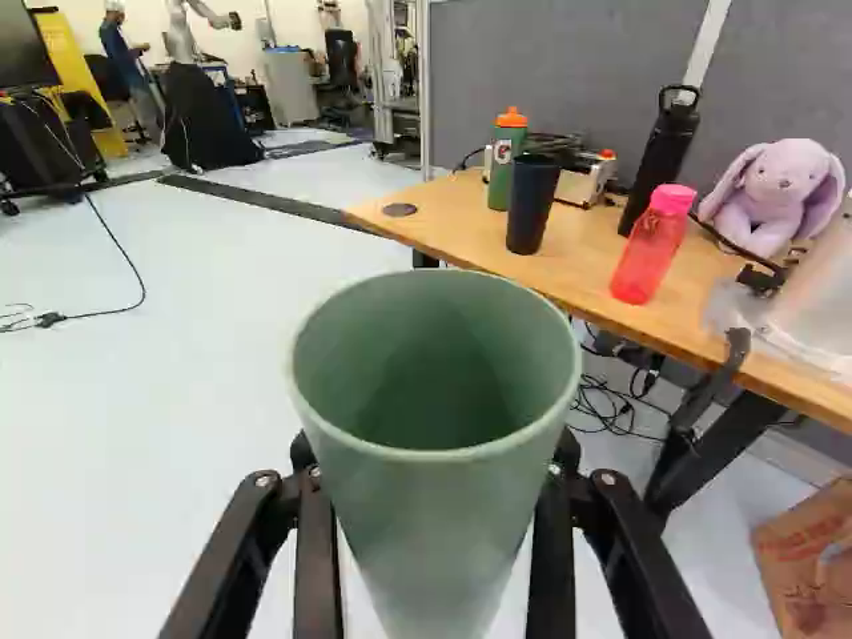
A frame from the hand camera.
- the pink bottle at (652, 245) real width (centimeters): 6.7
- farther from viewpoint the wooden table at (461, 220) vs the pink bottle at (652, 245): wooden table
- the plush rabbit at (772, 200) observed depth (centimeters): 55.8
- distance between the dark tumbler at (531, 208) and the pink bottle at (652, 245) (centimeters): 20.2
